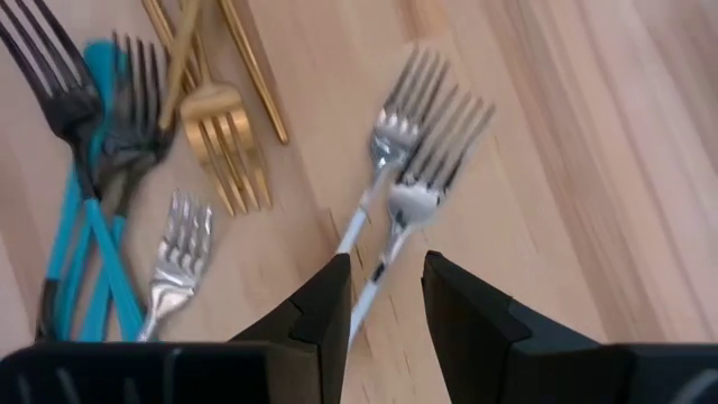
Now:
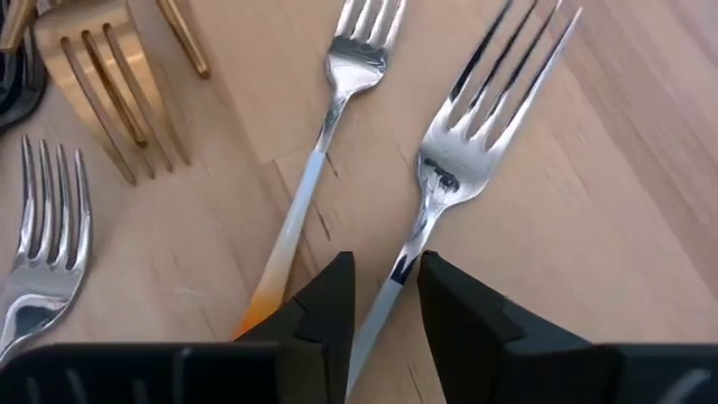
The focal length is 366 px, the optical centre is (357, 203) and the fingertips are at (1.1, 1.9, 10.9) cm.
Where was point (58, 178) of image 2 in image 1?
[192, 216]
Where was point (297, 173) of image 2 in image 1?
[344, 218]
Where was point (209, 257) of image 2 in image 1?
[281, 270]
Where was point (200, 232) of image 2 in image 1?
[276, 253]
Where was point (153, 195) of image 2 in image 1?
[246, 225]
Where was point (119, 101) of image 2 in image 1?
[231, 162]
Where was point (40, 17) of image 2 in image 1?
[183, 103]
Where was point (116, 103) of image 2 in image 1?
[228, 163]
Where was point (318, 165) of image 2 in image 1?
[359, 214]
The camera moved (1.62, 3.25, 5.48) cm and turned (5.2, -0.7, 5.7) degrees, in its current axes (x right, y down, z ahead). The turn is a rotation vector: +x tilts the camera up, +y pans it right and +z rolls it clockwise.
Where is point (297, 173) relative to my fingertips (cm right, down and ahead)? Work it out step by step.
Match in image 1: (344, 218)
Lens distortion: small
With the camera's turn undone = (344, 218) rotated by (-5.2, 0.7, -5.7) degrees = (352, 252)
Disparity in y = 252 - 173 = 79 px
Pixels from centre = 252 - 203 = 49 px
Depth = (focal length * move down - pixels from centre * move ahead) / disparity = (366 * 3.25 - 49 * 5.48) / 79 = (1189.5 - 268.52) / 79 = 920.98 / 79 = 11.7 cm
Right of the camera = (x - centre x) * depth / focal length = (297 - 357) * 11.7 / 366 = -1.9 cm
Down from the camera = (y - centre y) * depth / focal length = (173 - 203) * 11.7 / 366 = -1.0 cm
Offset = (right, down, depth) - fingertips = (-1.9, -1.0, 11.7) - (1.1, 1.9, 10.9) = (-3.0, -2.9, 0.8) cm
Between the fingers? no
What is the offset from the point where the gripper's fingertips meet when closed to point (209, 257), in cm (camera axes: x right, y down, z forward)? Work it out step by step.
Match in image 1: (281, 270)
Lens distortion: small
With the camera's turn undone = (281, 270) rotated by (-5.2, 0.7, -5.7) degrees = (293, 312)
Disparity in x = 293 - 209 = 84 px
Pixels from centre = 293 - 357 = -64 px
Depth = (focal length * move right - pixels from centre * move ahead) / disparity = (366 * 1.62 - (-64) * 5.48) / 84 = (592.92 - (-350.72)) / 84 = 943.64 / 84 = 11.2 cm
Right of the camera = (x - centre x) * depth / focal length = (209 - 357) * 11.2 / 366 = -4.5 cm
Down from the camera = (y - centre y) * depth / focal length = (257 - 203) * 11.2 / 366 = 1.7 cm
Offset = (right, down, depth) - fingertips = (-4.5, 1.7, 11.2) - (1.1, 1.9, 10.9) = (-5.6, -0.2, 0.3) cm
Between the fingers? no
